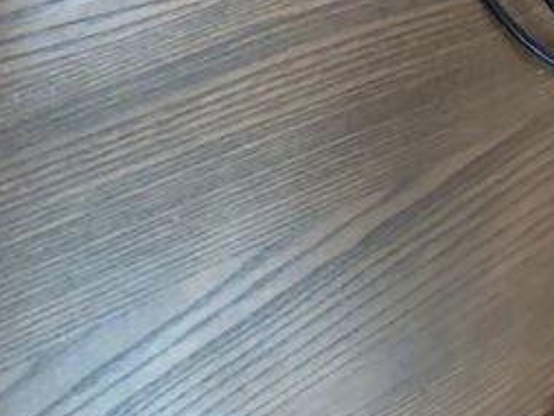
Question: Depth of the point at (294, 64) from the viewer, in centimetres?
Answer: 30.6 cm

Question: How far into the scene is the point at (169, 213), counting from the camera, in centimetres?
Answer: 30.5 cm

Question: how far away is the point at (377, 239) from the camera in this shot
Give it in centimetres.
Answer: 34.6 cm

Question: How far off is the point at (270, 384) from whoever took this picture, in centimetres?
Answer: 34.9 cm

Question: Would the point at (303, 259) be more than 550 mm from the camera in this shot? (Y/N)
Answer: N

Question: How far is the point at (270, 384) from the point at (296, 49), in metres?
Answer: 0.160 m

